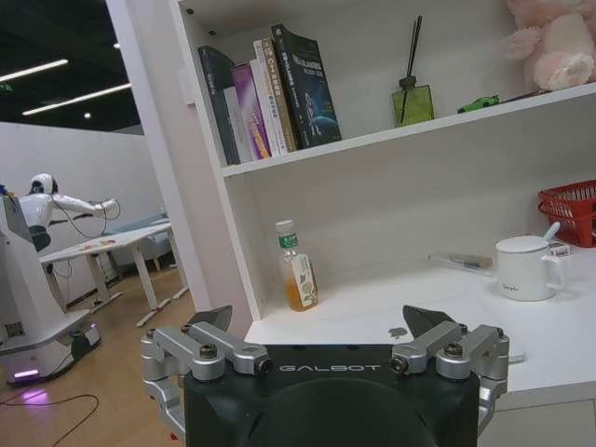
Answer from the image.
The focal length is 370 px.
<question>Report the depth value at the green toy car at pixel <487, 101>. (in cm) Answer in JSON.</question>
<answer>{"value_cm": 70.5}</answer>
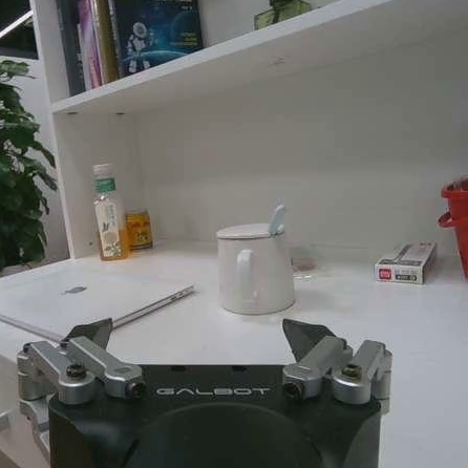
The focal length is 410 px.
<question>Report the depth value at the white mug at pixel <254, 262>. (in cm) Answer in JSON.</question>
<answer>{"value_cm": 45.5}</answer>
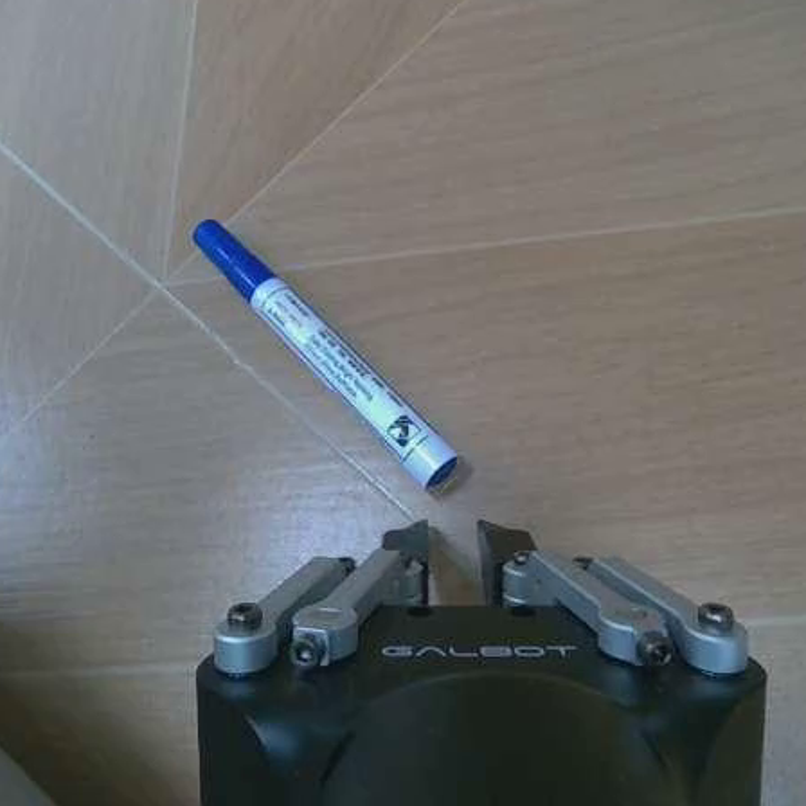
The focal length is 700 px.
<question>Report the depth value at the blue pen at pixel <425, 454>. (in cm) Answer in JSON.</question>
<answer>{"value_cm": 23.2}</answer>
